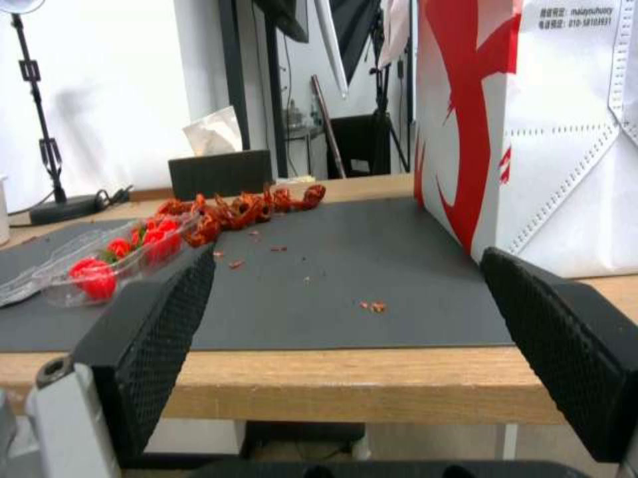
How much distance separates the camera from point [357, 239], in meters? 0.420
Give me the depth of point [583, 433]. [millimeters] 79
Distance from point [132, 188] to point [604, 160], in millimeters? 982
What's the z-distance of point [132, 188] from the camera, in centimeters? 89.2
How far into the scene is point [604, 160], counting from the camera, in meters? 0.256
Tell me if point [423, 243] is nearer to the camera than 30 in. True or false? true
